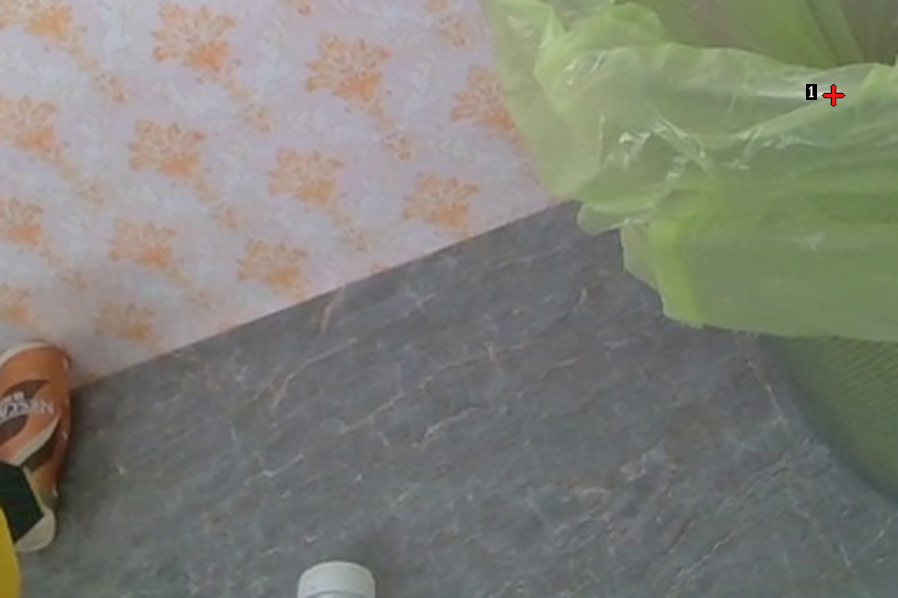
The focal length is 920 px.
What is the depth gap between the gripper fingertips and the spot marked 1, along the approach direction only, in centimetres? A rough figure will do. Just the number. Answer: 12
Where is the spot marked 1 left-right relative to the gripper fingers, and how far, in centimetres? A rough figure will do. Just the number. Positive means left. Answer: -8
